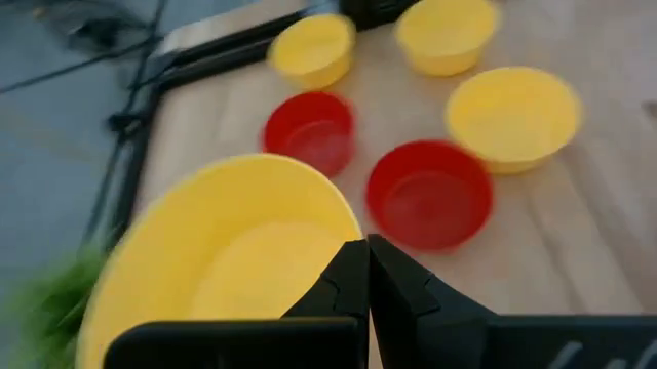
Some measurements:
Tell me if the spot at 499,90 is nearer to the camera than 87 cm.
yep

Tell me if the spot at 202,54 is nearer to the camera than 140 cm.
yep

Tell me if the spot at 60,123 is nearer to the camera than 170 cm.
nope

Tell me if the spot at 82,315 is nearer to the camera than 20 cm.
nope

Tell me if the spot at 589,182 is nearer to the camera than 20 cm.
nope

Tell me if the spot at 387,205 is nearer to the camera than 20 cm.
nope

